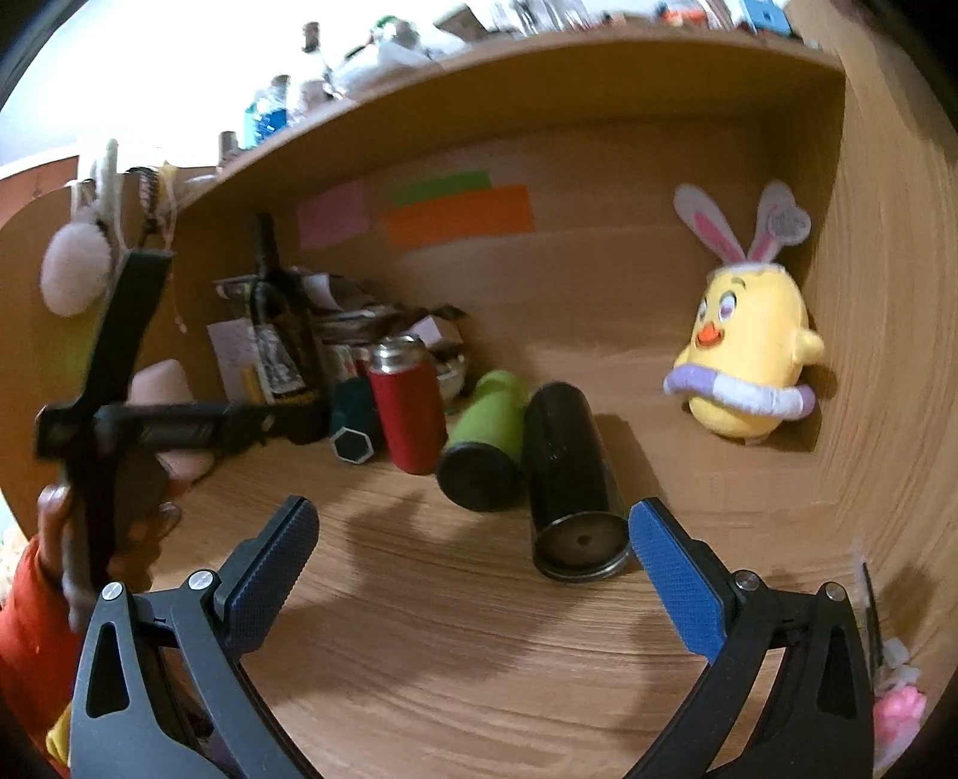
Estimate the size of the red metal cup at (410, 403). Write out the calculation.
Physical size ≈ 13.5 cm
Edge pixels: (393, 337), (428, 473)
Size in the image = √((428 - 393)² + (473 - 337)²) = 140 px
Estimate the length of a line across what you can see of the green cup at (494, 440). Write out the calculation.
Physical size ≈ 5.9 cm
Edge pixels: (448, 438), (521, 442)
Size in the image = √((521 - 448)² + (442 - 438)²) = 73 px
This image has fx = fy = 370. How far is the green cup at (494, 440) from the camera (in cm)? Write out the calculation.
Depth = focal length · physical size / size in the image = 370 · 5.9 / 73 = 29.9 cm
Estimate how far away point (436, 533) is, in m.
0.281
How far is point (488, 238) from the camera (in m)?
0.458
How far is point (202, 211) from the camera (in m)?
0.387
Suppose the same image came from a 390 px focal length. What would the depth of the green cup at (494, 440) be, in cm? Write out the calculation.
Depth = focal length · physical size / size in the image = 390 · 5.9 / 73 = 31.5 cm
